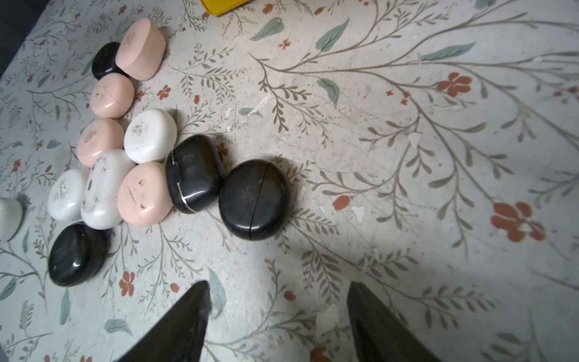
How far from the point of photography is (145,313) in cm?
15.3

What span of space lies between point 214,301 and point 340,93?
6.37 inches

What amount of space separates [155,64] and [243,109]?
128 millimetres

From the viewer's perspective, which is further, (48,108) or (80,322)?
(48,108)

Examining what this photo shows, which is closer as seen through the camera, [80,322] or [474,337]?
[474,337]

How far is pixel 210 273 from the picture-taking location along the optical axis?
14.5cm

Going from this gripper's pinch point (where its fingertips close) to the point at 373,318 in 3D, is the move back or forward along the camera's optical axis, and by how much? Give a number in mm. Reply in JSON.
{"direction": "back", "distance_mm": 24}

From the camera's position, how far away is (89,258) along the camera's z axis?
169 millimetres

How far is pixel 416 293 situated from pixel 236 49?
0.22 metres

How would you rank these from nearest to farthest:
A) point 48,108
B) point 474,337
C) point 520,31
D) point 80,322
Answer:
point 474,337 → point 520,31 → point 80,322 → point 48,108

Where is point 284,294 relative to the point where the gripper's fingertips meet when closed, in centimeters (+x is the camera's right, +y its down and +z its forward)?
(0.2, 1.7, 3.0)

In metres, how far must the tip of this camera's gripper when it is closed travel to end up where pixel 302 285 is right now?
0.03

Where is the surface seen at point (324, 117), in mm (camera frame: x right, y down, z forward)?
(32, -40, 147)

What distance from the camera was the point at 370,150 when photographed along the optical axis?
0.13 meters

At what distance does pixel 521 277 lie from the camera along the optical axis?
0.307 ft

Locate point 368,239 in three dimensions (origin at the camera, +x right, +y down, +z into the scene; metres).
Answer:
(0.051, 0.034, 0.118)

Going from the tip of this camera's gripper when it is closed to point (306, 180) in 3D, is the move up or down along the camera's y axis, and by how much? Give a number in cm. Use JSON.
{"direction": "up", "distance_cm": 4.8}

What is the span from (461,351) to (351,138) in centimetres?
11.4

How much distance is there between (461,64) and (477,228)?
0.303ft

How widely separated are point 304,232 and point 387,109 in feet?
0.30

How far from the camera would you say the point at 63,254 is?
16.9cm

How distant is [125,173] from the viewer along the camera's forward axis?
0.585ft

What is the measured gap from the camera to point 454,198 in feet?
0.36

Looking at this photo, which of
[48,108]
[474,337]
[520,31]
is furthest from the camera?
[48,108]

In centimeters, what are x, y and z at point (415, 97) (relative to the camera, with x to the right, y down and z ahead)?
(8.6, -4.7, 12.9)

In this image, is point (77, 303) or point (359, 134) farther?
point (77, 303)

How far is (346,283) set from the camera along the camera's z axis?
0.12 meters
